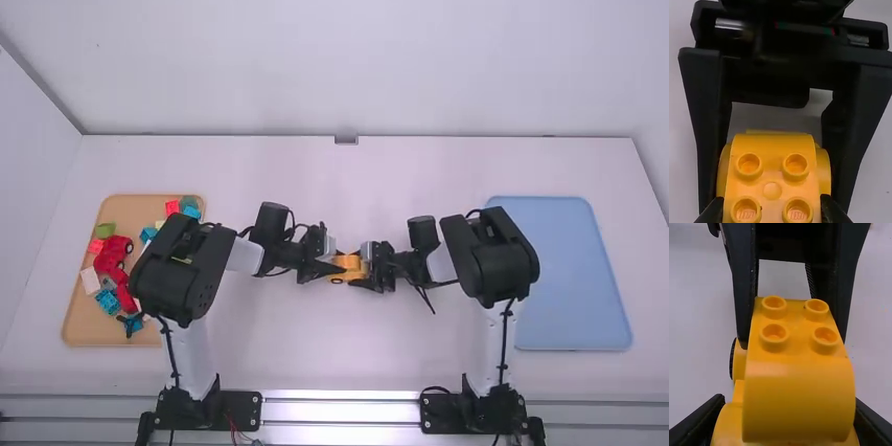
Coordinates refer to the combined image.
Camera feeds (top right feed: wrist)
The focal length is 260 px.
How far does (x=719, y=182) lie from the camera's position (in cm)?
9.6

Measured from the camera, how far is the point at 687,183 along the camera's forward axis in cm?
15.0

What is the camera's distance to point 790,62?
0.121 metres

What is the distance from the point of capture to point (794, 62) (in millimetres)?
121

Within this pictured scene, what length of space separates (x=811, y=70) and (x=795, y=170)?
0.184ft

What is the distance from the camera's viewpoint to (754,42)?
121 millimetres

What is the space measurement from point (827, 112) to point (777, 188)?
95 mm

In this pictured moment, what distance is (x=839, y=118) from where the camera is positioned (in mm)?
149

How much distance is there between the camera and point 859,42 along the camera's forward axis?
0.135m

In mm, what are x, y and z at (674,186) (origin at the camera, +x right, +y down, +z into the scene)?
(-62, 43, 148)

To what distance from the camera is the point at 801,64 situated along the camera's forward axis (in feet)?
0.403

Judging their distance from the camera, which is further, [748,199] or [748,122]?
[748,122]

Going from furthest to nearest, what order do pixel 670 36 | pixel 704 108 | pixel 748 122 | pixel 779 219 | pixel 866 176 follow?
pixel 670 36 > pixel 748 122 > pixel 866 176 > pixel 704 108 > pixel 779 219

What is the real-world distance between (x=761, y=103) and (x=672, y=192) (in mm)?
75

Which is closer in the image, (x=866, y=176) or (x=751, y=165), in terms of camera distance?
(x=751, y=165)

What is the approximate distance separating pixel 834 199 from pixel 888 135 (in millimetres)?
80

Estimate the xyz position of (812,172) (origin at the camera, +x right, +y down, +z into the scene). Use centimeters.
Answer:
(1.1, 2.1, 9.0)

